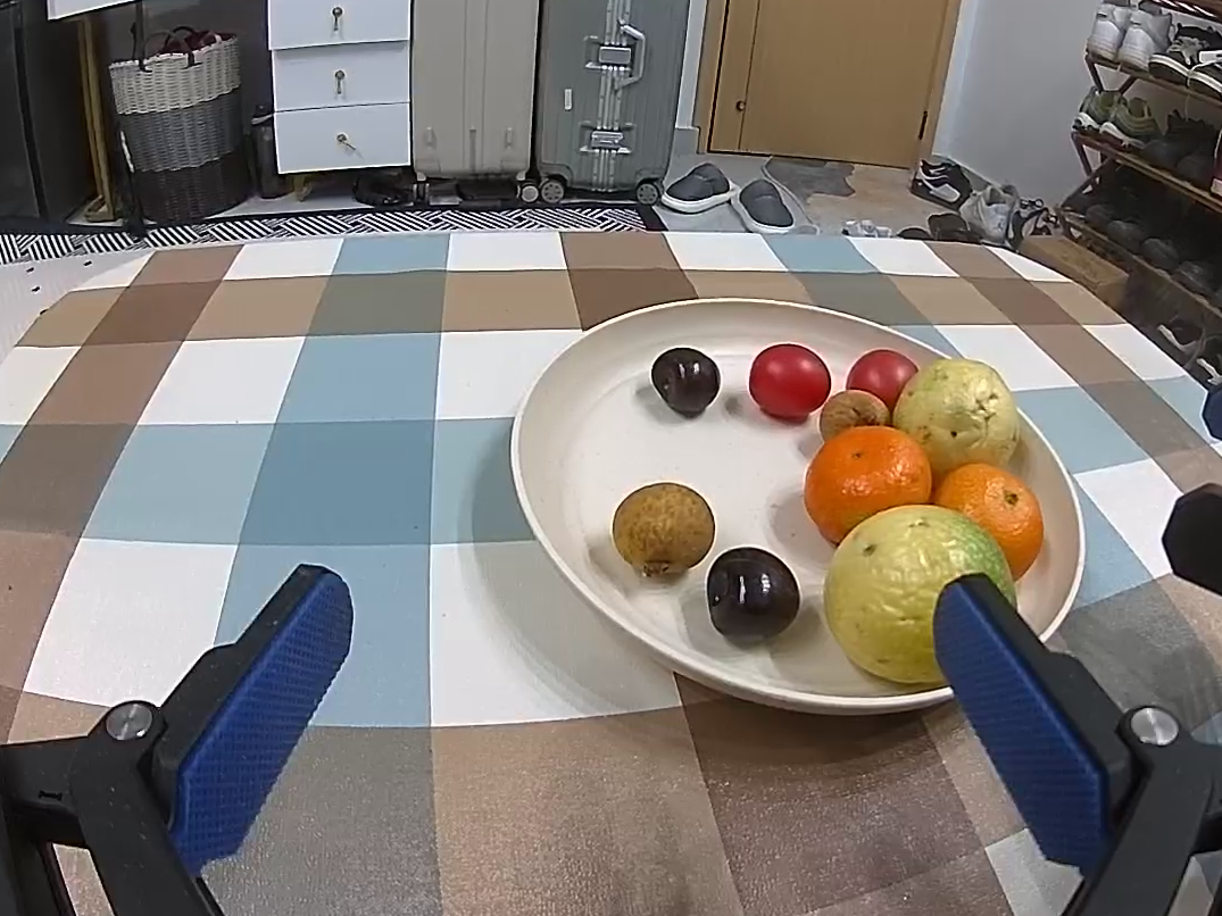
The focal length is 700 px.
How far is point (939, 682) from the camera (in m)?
0.154
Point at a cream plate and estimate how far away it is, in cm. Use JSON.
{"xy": [593, 434], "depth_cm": 24.8}
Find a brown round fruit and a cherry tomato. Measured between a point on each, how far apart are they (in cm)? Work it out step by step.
Brown round fruit: pixel (663, 527), depth ≈ 18.9 cm
Cherry tomato: pixel (789, 383), depth ≈ 26.1 cm
Difference across the image ≈ 6.3 cm
Depth difference = 26.1 - 18.9 = 7.2 cm
Distance = √(difference across the image² + depth difference²) = √(6.3² + 7.2²) = 9.6 cm
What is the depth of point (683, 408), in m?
0.265
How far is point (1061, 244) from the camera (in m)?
1.407
